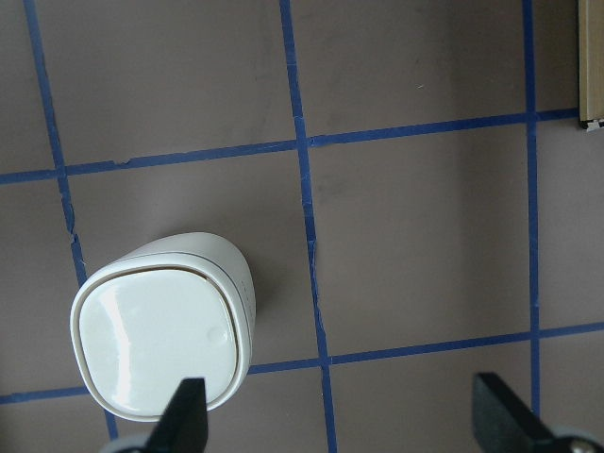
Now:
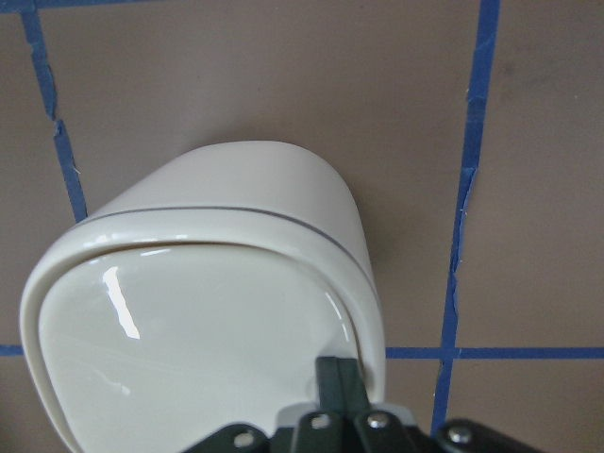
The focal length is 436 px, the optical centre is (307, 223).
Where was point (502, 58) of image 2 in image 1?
[315, 182]
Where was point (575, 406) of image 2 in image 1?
[415, 391]
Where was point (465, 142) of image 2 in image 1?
[306, 226]
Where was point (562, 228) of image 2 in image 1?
[371, 270]
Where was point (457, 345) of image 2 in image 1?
[329, 355]
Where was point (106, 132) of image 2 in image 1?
[102, 238]
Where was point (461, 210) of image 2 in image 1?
[312, 265]
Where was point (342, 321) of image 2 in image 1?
[221, 301]
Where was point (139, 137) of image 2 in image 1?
[122, 239]
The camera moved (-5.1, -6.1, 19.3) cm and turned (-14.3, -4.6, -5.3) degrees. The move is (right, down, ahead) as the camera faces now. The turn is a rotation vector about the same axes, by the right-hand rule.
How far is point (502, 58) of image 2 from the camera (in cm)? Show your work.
In image 1: (315, 182)
Lens distortion: small
With the camera's turn undone = (315, 182) rotated by (14.3, 4.6, 5.3) degrees = (361, 69)
Parallax in x = 361 - 502 = -141 px
Pixels from centre = 361 - 307 = 54 px
Depth = (focal length * move right - pixels from centre * move ahead) / parallax = (436 * (-5.1) - 54 * 19.3) / (-141) = (-2223.6 - 1042.2) / (-141) = -3265.8 / (-141) = 23.2 cm
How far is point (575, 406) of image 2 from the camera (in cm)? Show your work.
In image 1: (415, 391)
Lens distortion: small
With the camera's turn undone = (415, 391) rotated by (14.3, 4.6, 5.3) degrees = (434, 287)
Parallax in x = 434 - 575 = -141 px
Pixels from centre = 434 - 307 = 127 px
Depth = (focal length * move right - pixels from centre * move ahead) / parallax = (436 * (-5.1) - 127 * 19.3) / (-141) = (-2223.6 - 2451.1) / (-141) = -4674.7 / (-141) = 33.2 cm
